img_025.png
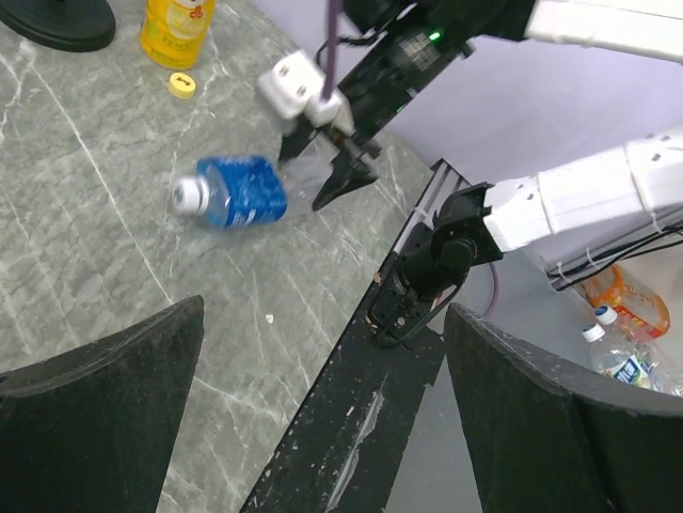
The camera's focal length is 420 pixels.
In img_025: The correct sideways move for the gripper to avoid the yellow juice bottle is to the right.
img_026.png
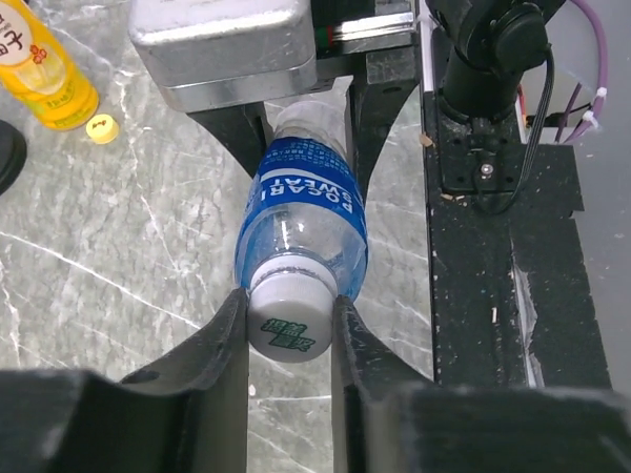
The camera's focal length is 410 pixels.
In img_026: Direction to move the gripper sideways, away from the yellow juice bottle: right.
